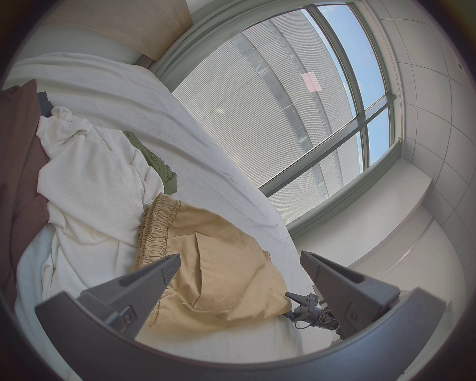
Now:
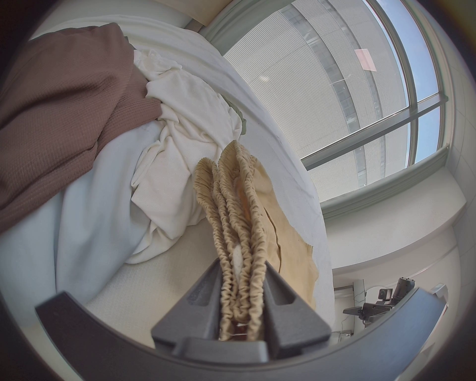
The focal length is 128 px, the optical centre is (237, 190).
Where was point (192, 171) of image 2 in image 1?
[90, 286]
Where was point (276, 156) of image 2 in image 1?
[225, 200]
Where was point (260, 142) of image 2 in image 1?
[203, 190]
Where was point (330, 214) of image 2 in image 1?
[298, 233]
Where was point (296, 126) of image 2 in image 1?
[250, 156]
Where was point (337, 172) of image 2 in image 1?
[297, 192]
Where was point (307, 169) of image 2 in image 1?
[267, 196]
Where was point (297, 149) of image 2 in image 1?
[254, 178]
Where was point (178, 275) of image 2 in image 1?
out of view
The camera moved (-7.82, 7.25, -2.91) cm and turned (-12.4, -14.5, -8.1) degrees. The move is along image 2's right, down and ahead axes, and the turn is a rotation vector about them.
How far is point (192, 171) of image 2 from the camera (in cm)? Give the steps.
Same point in image 1: (90, 286)
Lens distortion: too large to triangulate
Depth by eye ≈ 13.1 cm
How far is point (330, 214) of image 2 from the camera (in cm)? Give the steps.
Same point in image 1: (298, 233)
Lens distortion: too large to triangulate
Depth by eye ≈ 164.0 cm
